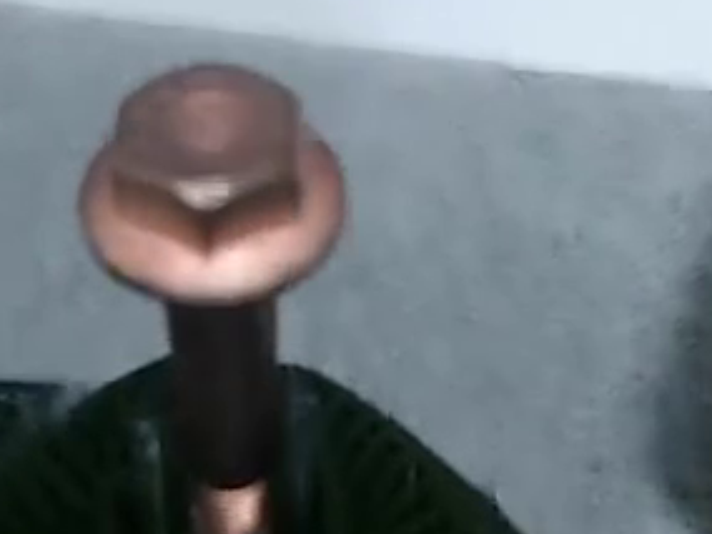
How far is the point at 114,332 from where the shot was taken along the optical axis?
0.396 meters

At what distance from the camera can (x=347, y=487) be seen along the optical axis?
0.106m

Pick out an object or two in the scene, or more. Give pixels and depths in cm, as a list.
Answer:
- copper bolt (214, 194): 8.4 cm

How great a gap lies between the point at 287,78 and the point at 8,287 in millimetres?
184

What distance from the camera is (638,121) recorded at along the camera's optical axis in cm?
47.2

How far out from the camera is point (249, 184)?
0.085 m

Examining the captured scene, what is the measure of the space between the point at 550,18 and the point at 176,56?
199 millimetres

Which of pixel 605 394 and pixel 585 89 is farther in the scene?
pixel 585 89

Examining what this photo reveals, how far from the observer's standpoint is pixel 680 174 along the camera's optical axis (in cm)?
43.6

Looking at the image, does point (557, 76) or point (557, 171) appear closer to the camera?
point (557, 171)

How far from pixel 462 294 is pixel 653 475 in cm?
9.8

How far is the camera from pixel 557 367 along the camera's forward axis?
0.357 m

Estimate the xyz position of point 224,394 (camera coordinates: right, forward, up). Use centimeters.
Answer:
(-1.2, 10.6, -1.2)

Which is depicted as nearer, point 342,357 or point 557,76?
point 342,357

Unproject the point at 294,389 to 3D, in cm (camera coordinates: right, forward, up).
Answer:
(-0.6, 12.0, -1.3)

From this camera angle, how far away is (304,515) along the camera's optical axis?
0.369ft

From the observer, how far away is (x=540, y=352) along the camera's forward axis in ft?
1.191

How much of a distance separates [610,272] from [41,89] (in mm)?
326
